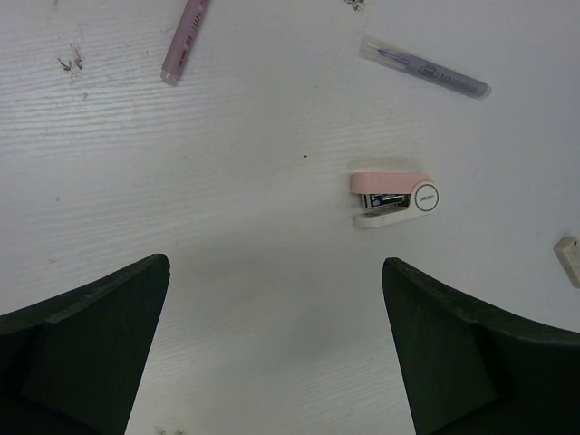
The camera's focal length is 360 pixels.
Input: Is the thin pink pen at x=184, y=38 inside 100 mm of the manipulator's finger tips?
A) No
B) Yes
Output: A
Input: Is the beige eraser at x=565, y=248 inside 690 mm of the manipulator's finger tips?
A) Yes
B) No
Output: A
